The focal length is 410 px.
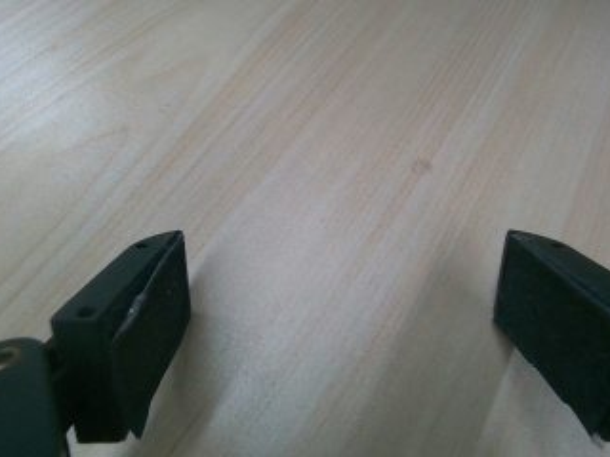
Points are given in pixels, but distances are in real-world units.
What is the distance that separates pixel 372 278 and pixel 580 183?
73 millimetres

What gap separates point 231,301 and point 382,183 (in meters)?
0.06

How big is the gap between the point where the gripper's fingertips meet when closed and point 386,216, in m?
0.02

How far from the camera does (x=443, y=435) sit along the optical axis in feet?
0.30

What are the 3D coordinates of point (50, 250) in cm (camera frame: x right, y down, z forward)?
(-7.0, 0.6, 11.2)

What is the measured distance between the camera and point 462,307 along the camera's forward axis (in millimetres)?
105

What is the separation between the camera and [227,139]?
5.17 inches

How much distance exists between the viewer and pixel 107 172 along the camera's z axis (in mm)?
125

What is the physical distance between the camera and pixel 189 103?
139 mm

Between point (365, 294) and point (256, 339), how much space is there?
3.0 centimetres

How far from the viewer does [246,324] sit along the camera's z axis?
0.337 ft

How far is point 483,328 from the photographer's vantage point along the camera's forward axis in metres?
0.10

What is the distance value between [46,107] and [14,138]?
0.58 inches

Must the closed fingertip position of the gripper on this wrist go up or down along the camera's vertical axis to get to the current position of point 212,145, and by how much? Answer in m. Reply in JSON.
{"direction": "up", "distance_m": 0.033}

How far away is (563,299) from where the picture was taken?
2.85 inches

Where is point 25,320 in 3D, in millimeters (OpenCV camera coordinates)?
(-70, 23, 103)

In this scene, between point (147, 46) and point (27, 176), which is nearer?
point (27, 176)

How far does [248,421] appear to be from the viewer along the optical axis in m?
0.09

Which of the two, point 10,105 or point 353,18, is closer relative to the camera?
point 10,105

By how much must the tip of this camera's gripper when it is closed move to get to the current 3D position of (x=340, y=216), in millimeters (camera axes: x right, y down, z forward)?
(0, -10, 6)

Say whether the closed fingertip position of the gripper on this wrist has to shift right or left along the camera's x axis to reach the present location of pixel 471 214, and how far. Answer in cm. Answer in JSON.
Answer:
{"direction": "right", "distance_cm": 3.8}

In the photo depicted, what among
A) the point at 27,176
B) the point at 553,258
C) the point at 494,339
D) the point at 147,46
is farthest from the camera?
the point at 147,46

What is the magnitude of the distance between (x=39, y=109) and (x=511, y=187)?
15.4 cm

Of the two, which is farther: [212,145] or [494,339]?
[212,145]

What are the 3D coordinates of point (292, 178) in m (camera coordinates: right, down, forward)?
(-0.004, -0.015, 0.125)

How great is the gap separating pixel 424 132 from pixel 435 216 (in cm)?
3.2

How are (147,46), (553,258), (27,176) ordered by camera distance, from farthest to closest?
(147,46), (27,176), (553,258)
